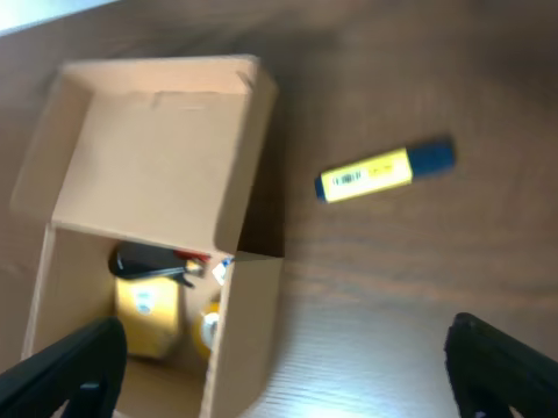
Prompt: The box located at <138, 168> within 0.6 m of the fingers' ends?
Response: Yep

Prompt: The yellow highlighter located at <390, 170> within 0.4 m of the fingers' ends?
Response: Yep

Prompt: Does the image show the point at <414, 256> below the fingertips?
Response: Nope

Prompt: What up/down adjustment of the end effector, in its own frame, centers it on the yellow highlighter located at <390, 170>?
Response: Down 0.031 m

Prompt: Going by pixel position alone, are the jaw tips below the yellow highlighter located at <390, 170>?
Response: Yep

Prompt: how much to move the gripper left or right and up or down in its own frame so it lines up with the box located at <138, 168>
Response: Left 0.121 m, then down 0.031 m

